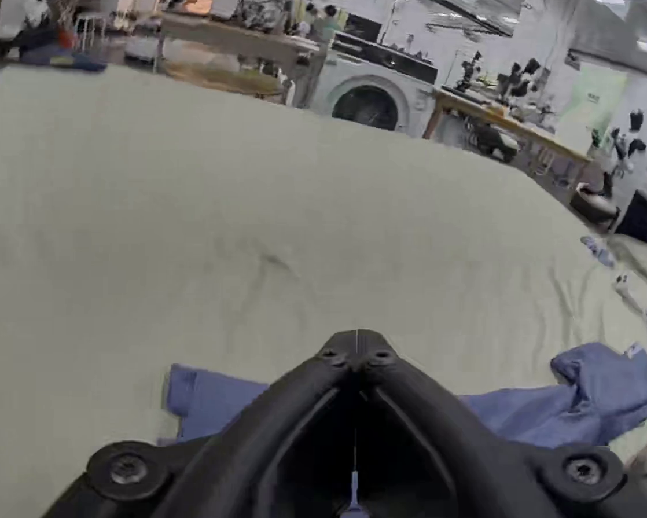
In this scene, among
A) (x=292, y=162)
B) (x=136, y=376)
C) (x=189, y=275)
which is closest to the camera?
(x=136, y=376)

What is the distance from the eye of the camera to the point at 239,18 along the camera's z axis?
4.445 ft

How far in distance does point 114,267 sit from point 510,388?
486mm

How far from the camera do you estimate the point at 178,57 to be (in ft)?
5.51

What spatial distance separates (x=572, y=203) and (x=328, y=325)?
14.478 feet

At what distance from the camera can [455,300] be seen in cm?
47.3

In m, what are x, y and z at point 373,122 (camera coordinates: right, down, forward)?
(0.262, -0.713, 1.618)

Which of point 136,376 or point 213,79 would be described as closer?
point 136,376

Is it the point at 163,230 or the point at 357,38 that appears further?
the point at 357,38

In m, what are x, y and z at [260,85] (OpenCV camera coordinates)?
(-0.378, -0.964, 1.664)

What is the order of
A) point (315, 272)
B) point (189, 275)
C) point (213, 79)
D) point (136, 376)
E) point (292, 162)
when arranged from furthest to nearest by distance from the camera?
point (213, 79) > point (292, 162) > point (315, 272) > point (189, 275) > point (136, 376)

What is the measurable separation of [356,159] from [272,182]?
11.96 inches

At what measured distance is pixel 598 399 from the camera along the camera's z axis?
34.4cm

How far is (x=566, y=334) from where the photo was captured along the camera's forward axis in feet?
1.54

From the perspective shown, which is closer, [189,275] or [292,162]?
[189,275]

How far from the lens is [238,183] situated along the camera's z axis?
53.1 cm

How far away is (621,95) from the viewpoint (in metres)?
3.12

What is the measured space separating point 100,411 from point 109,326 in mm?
86

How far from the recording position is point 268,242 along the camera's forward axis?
448 millimetres

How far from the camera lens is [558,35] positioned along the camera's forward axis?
177.37 inches

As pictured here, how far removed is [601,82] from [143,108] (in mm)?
6074

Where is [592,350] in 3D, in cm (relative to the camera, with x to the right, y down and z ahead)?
(43.2, 17.9, 41.9)

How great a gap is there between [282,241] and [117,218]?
225 millimetres
